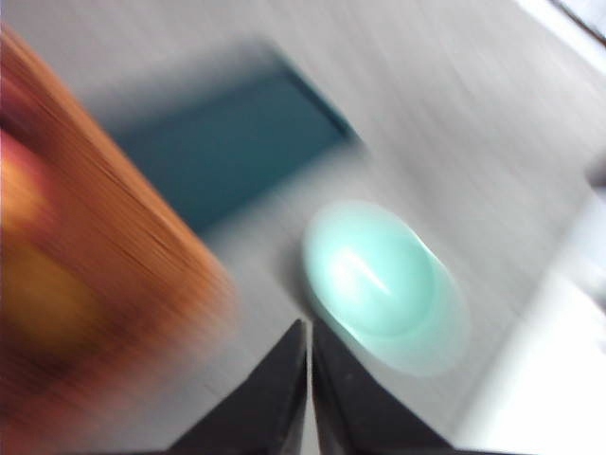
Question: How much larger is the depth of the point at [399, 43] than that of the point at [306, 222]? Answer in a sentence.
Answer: Taking the point at [306, 222] as the reference, the point at [399, 43] is farther away by 22.1 cm.

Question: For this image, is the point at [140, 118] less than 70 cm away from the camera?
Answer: yes

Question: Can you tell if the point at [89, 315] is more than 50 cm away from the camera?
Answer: no

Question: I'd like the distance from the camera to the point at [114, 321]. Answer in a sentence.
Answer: From the lens, the point at [114, 321] is about 31.8 cm away.

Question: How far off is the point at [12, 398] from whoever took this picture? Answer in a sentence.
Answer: The range from the camera to the point at [12, 398] is 27.5 cm.

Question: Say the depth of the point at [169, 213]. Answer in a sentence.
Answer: The photo places the point at [169, 213] at a depth of 31.5 cm.

